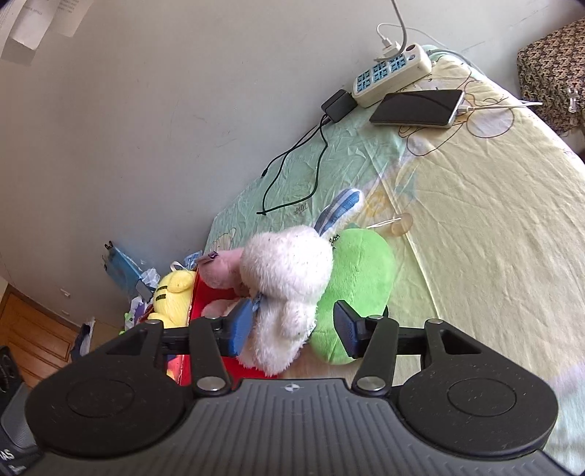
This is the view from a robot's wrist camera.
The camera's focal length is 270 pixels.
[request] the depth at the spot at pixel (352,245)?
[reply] Roughly 24.0 centimeters
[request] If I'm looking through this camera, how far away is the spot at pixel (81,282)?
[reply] Roughly 124.2 centimeters
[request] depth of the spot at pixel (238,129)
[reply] Roughly 62.0 centimeters
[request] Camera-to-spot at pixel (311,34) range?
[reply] Roughly 44.4 centimeters
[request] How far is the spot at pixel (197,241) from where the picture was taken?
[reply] Roughly 92.8 centimeters
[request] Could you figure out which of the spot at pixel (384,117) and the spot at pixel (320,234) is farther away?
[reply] The spot at pixel (384,117)
